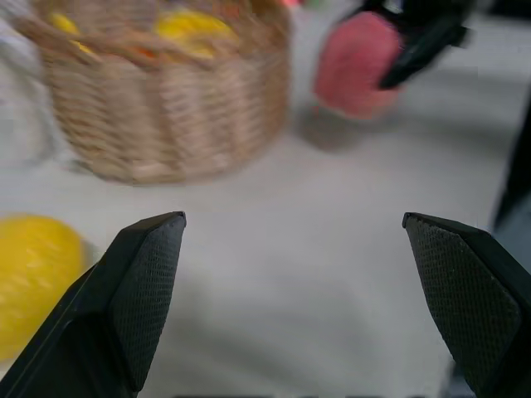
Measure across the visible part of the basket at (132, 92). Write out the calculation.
Real span ≈ 16.7 cm
Edges: (49, 92), (288, 92)
Span in the image = 288 - 49 = 239 px
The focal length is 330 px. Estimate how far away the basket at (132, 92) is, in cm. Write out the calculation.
Distance from the camera = focal length × real span / span in the image = 330 × 16.7 / 239 = 23.1 cm
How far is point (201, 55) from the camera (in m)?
0.193
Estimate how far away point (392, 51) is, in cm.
19.8
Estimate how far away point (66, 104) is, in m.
0.205
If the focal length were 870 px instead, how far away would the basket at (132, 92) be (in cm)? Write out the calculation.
Distance from the camera = focal length × real span / span in the image = 870 × 16.7 / 239 = 60.8 cm
